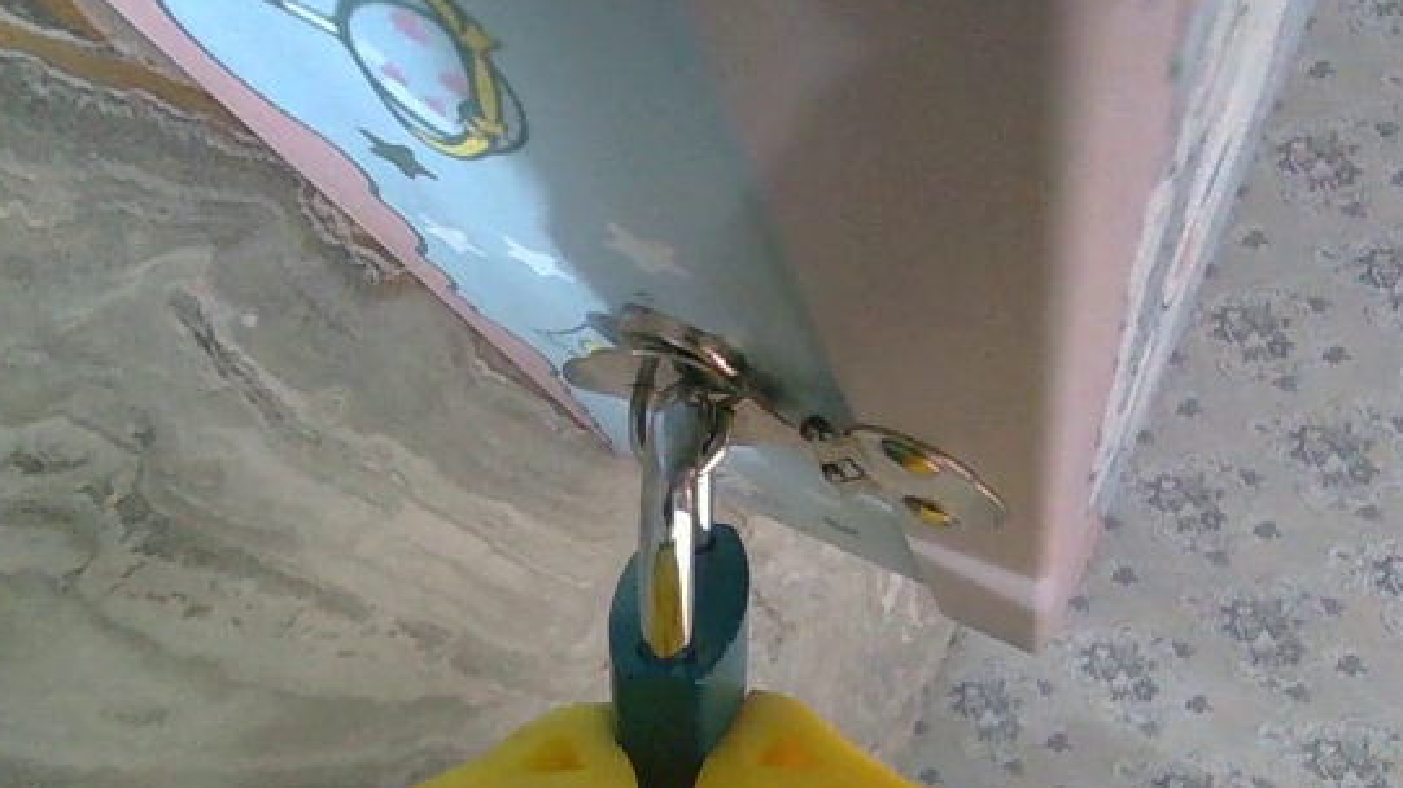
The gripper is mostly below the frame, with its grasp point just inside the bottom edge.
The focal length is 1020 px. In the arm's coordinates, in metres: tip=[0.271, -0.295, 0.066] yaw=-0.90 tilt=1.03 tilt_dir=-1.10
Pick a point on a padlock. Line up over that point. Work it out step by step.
Padlock: pixel (675, 644)
Going straight down, the gripper lands at: (271, 563)
Offset right in the picture ≈ -0.002 m
Offset up in the picture ≈ 0.022 m (as if seen from straight overhead; perspective puts the point's pixel below the landing spot)
Picture right, in the arm's axes = (cos(yaw), sin(yaw)) = (cos(-0.90), sin(-0.90)) = (0.622, -0.783)
Picture up, in the arm's axes = (-sin(yaw), cos(yaw)) = (0.783, 0.622)
Move = offset right × picture right + offset up × picture up = -0.002 × (0.622, -0.783) + 0.022 × (0.783, 0.622) = (0.016, 0.015) m
New position = tip + move = (0.271, -0.295) + (0.016, 0.015) = (0.287, -0.280) m
Distance to move = √(0.016² + 0.015²) = 0.022 m
Lined up before moving (within 0.02 m)? 0.022 ≥ 0.02, so no
